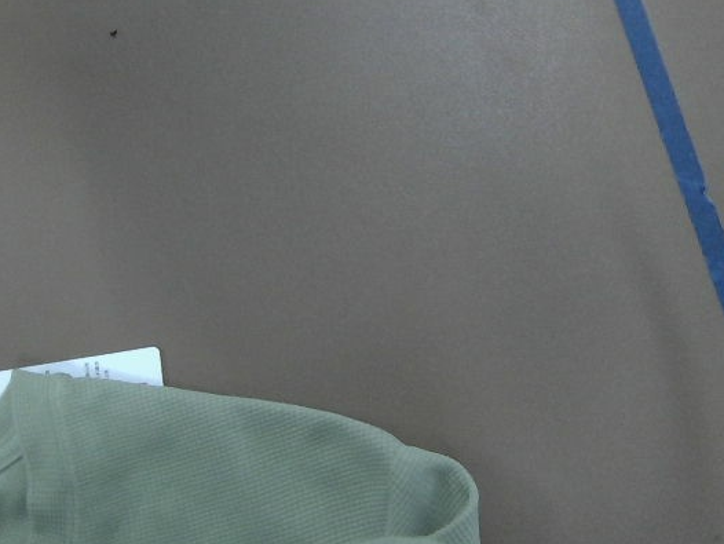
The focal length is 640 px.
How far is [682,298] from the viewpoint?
24.2 centimetres

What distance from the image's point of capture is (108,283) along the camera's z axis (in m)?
0.280

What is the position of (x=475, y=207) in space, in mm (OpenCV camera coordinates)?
(46, -26, 258)

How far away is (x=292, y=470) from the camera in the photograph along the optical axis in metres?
0.258

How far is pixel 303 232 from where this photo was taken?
268mm

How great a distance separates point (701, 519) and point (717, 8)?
7.79 inches

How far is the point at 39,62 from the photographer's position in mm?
295

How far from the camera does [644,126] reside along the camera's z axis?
25.0 centimetres

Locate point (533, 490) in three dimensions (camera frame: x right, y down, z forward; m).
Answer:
(0.066, 0.084, 0.245)

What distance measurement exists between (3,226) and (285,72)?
5.74 inches

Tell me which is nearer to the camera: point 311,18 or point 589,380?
point 589,380

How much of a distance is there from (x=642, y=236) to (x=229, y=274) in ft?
0.552

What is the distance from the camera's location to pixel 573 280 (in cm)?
24.9

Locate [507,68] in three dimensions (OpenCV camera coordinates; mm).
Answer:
(60, -84, 260)

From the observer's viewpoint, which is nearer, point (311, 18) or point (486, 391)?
point (486, 391)

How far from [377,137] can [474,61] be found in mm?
51

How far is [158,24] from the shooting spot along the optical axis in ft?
0.943

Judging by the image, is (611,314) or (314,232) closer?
(611,314)

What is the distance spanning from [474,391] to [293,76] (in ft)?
0.503

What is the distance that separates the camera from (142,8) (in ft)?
0.949

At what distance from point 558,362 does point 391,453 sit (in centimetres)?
7.4
